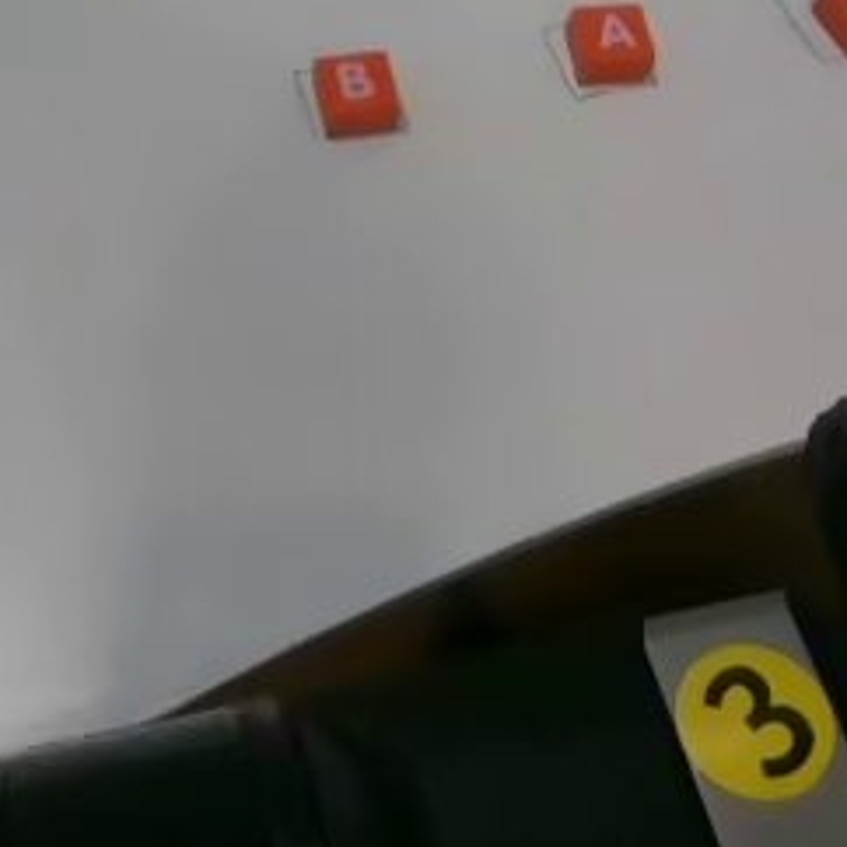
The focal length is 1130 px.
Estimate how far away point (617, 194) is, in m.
0.45
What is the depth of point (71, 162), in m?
0.45
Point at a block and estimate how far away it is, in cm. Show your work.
Location: (358, 92)
Edges: (352, 53), (363, 136)
Size in the image = sqrt((363 - 352)**2 + (136 - 53)**2) = 84 px
Physical size ~ 3.4 cm
Depth = focal length * physical size / size in the image = 1130 * 3.4 / 84 = 45.7 cm
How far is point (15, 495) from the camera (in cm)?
39.5
